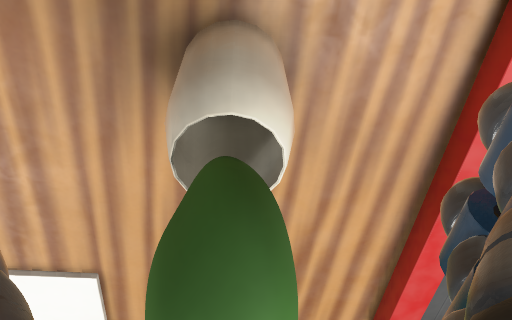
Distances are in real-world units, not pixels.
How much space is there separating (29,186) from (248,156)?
324 mm

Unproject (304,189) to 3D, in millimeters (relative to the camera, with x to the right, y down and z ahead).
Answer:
(65, 40, 590)

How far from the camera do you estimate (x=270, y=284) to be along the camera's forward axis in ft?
0.70

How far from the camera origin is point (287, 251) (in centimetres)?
24.6

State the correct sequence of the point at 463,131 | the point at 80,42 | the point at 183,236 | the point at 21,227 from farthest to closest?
the point at 21,227
the point at 463,131
the point at 80,42
the point at 183,236

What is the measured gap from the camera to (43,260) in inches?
26.18

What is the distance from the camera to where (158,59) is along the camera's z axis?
0.47m

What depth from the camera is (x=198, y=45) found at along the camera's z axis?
41.9 cm

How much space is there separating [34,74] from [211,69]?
0.24 meters

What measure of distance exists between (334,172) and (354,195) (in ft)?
0.17

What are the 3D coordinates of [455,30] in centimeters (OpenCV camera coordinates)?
(21.0, -13.6, 46.2)

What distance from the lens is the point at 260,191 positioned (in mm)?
271

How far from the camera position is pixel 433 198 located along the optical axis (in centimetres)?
57.0

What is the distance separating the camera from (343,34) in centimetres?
46.2

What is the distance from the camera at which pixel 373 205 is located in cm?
61.0

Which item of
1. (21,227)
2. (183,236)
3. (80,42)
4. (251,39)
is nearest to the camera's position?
(183,236)

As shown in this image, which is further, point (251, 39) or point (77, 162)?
point (77, 162)

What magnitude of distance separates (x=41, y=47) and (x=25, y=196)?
0.22 m

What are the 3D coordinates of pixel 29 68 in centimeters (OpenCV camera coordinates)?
(-24.7, -10.0, 47.8)

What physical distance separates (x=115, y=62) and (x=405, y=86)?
0.33 meters

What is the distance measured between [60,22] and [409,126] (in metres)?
0.41

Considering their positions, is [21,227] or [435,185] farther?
[21,227]

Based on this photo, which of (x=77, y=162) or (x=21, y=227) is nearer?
(x=77, y=162)
